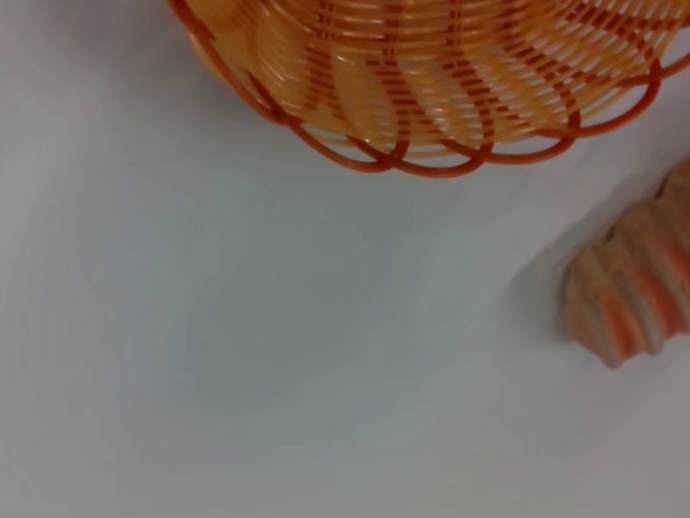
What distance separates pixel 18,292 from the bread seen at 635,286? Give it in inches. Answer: 9.7
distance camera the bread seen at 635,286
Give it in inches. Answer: 11.1
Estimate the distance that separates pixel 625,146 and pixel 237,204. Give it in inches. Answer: 6.7
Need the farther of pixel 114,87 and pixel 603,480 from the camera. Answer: pixel 603,480
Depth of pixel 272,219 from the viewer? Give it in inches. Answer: 10.1
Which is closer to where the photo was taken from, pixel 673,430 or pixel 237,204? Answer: pixel 237,204
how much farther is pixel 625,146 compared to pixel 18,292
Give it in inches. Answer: 1.9
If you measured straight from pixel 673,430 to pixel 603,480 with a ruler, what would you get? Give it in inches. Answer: 2.1
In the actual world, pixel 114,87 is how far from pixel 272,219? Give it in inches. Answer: 2.9
